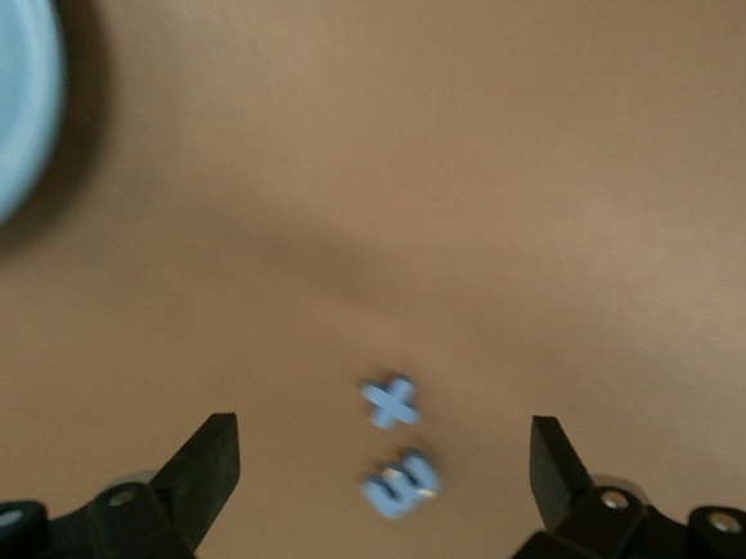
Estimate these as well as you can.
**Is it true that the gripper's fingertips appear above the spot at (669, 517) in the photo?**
yes

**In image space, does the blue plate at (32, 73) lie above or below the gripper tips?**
above

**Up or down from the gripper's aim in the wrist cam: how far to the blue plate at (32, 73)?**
139 mm up

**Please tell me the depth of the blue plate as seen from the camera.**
224 mm

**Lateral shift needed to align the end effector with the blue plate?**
163 mm to the left

